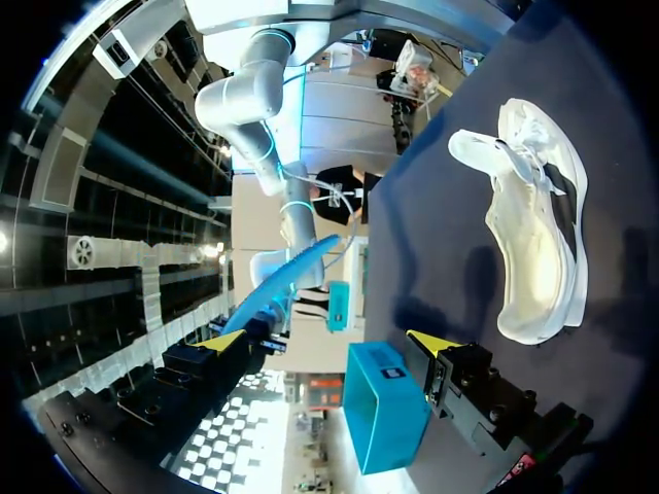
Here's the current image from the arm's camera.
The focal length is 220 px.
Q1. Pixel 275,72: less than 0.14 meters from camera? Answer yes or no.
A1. no

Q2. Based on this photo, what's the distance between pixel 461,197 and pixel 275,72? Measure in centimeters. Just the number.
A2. 45.7

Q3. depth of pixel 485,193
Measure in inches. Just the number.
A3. 11.4

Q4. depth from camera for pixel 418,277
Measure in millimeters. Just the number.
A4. 540

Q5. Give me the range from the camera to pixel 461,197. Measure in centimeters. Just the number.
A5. 35.9

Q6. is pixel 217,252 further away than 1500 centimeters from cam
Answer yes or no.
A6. no

